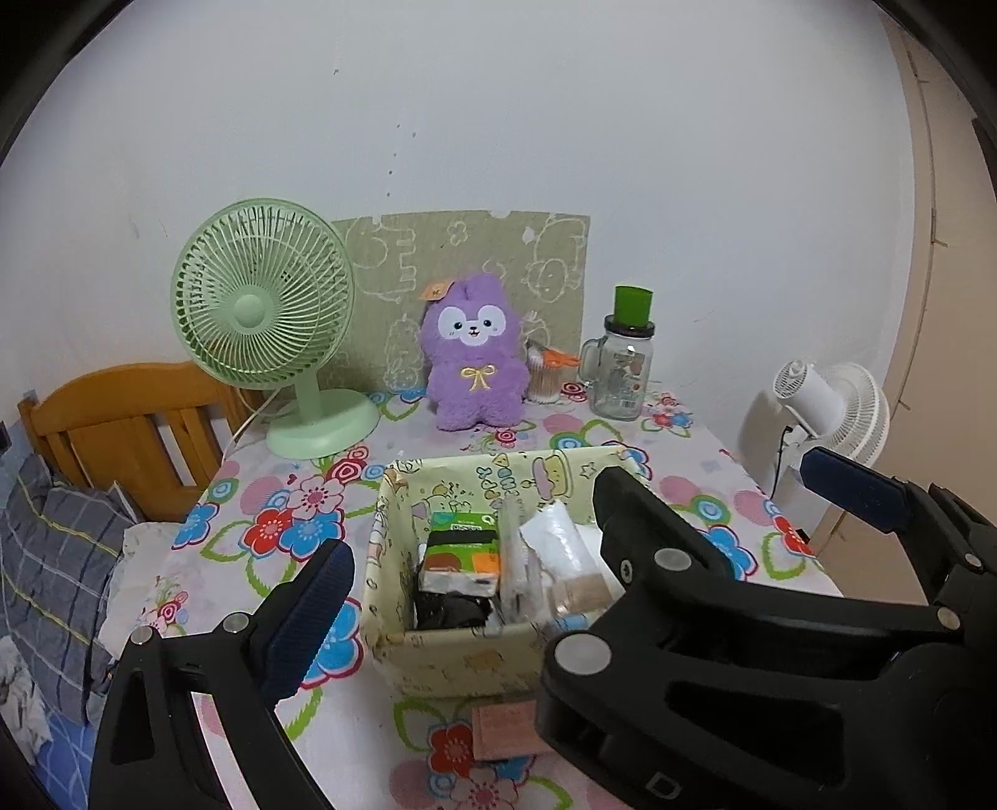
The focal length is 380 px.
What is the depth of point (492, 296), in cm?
51.9
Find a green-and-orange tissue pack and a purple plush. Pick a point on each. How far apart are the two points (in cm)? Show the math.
Green-and-orange tissue pack: at (464, 548), depth ≈ 26.5 cm
Purple plush: at (473, 355), depth ≈ 48.5 cm
Offset in the image plane ≈ 18.4 cm
Depth offset = 48.5 - 26.5 = 22.0 cm
Total distance = √(offset in the image plane² + depth offset²) = √(18.4² + 22.0²) = 28.7 cm
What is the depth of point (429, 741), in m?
0.188
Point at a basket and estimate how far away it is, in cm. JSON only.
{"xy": [498, 464], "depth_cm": 29.6}
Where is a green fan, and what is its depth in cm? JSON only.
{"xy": [262, 311], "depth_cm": 30.7}
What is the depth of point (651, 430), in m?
0.515
